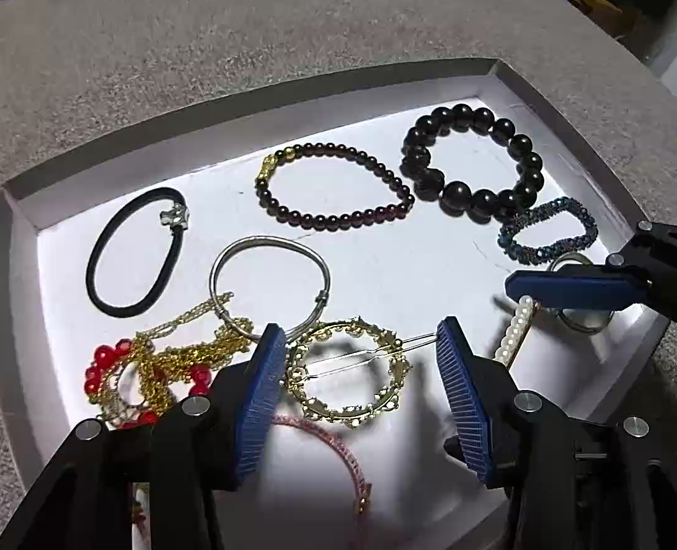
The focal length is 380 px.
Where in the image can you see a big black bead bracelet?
[472, 165]

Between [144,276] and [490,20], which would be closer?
[144,276]

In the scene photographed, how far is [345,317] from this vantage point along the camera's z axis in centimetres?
15.1

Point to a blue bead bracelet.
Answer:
[546,230]

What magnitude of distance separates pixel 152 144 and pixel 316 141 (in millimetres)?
83

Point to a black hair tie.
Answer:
[137, 252]

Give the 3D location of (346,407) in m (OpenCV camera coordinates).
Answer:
(0.002, 0.049, 0.135)

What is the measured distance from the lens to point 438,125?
0.20m

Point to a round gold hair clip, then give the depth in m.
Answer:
(348, 374), 0.141 m

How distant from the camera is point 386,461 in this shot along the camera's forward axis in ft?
0.42

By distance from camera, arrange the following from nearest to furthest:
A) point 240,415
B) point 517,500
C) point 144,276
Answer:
point 517,500
point 240,415
point 144,276

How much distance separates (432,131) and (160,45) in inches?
7.77

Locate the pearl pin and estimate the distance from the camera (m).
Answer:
(512,332), 0.146 m

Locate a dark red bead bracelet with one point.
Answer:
[332, 193]

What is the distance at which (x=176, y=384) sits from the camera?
0.13 meters

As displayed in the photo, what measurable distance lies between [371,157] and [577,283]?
114 mm

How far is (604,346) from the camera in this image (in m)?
0.16

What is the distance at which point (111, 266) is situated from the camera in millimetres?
141

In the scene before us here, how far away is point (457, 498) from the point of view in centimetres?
12.3

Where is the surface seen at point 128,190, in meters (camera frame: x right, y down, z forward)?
(-0.097, -0.036, 0.154)

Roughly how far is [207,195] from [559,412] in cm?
15.8

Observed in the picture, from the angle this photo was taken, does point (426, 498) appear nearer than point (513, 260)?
Yes

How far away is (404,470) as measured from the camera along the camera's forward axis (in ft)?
0.41
